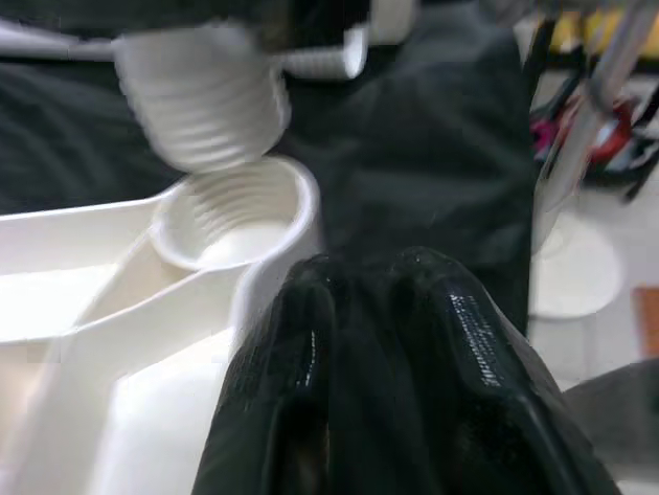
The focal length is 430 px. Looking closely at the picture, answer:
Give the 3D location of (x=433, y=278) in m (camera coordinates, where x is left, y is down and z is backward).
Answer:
(-0.018, 0.005, -0.073)

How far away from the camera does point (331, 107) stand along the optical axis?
0.889 ft

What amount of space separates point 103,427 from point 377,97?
22.9cm

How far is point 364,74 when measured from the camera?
0.284m

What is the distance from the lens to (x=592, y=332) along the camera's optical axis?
892 mm

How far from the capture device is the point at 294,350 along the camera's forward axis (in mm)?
63

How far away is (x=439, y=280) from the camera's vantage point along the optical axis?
7.2 centimetres

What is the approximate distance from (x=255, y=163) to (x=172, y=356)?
68 mm

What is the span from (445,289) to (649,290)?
3.557ft

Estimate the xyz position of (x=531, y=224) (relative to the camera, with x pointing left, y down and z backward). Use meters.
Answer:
(-0.109, -0.012, -0.228)

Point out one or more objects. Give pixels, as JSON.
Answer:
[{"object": "empty threaded corner socket", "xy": [240, 209]}]

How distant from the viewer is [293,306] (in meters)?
0.070

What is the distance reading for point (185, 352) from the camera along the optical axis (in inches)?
5.40

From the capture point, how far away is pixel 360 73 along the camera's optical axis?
291 mm

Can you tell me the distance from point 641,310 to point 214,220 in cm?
103.5
